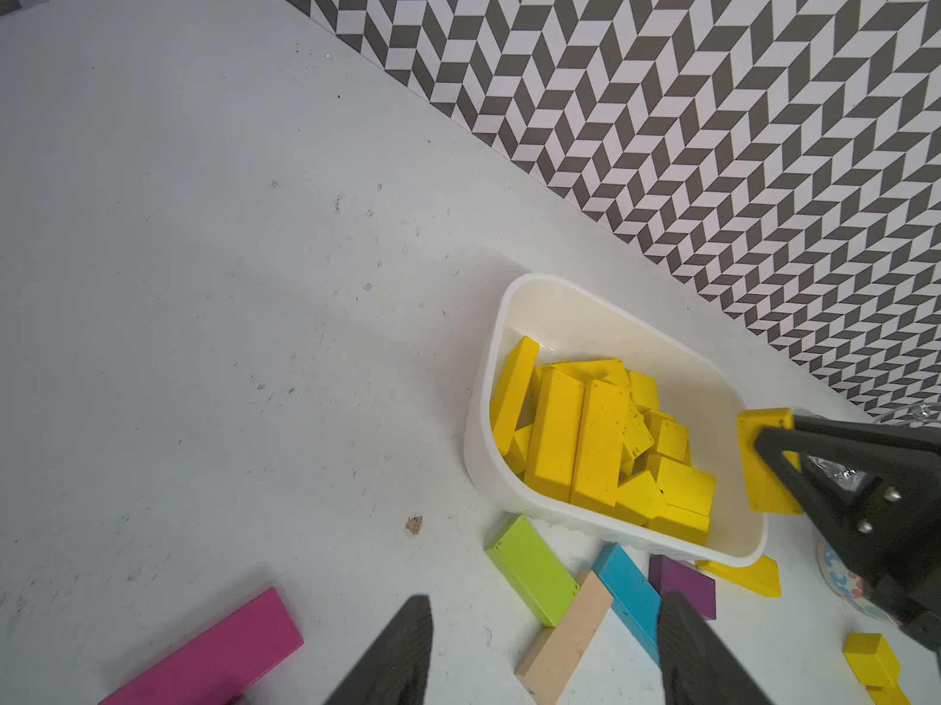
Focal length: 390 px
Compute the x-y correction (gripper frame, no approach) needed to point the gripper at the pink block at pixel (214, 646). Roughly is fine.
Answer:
Move 13cm to the left and 9cm down.
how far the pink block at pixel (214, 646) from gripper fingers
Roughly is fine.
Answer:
approx 17cm
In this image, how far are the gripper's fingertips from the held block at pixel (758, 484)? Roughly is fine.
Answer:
The held block at pixel (758, 484) is 21cm away.
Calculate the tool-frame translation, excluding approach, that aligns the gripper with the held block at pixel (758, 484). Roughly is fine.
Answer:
Move 15cm to the right and 8cm down.
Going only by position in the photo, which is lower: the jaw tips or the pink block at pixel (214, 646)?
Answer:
In the photo, the pink block at pixel (214, 646) appears lower than the jaw tips.
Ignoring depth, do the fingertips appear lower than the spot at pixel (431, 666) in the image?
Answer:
No.
